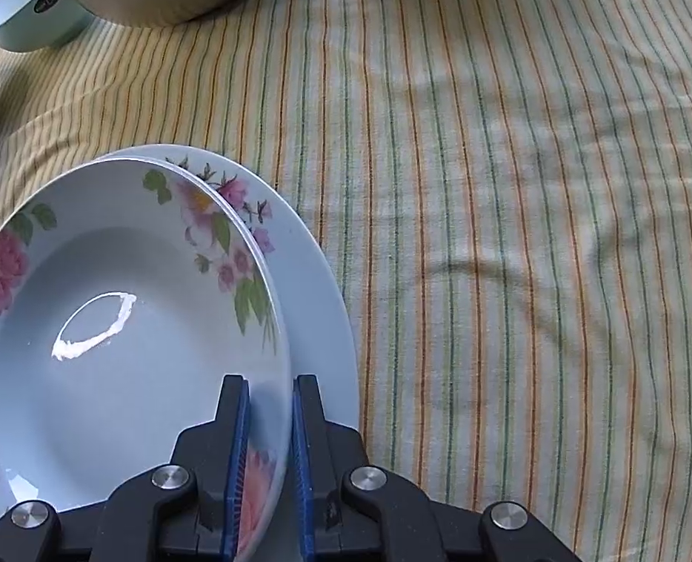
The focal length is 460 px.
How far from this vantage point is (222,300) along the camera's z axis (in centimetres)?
14.8

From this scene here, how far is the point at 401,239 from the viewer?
16.3cm

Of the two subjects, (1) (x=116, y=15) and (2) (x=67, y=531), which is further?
(1) (x=116, y=15)

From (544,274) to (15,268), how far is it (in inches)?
8.59

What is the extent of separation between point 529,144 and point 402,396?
10.3 cm

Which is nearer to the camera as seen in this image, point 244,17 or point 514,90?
point 514,90

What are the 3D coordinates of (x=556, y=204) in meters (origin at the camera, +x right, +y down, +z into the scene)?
(0.077, -0.027, 0.152)

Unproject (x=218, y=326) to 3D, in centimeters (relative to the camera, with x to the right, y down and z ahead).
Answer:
(-4.2, 1.6, 15.0)

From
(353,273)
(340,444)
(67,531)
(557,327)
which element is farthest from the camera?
(353,273)

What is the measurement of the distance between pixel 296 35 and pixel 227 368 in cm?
15.5

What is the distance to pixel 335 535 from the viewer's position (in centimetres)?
6.9

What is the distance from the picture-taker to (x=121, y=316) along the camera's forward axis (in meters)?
0.168

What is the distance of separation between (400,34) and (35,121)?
9.10 inches

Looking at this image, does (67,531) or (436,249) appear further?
(436,249)

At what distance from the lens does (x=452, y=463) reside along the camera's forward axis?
0.138 m

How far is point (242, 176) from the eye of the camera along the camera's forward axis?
153 mm

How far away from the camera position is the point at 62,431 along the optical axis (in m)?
0.161

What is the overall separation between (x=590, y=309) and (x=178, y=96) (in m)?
0.205

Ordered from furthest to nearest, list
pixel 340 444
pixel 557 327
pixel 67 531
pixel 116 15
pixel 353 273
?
pixel 116 15, pixel 353 273, pixel 557 327, pixel 340 444, pixel 67 531

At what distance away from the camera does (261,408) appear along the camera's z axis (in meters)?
0.122

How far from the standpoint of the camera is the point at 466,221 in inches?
6.24

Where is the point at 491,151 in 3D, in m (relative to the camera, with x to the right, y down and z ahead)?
(0.056, -0.048, 0.162)

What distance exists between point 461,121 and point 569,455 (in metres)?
0.126
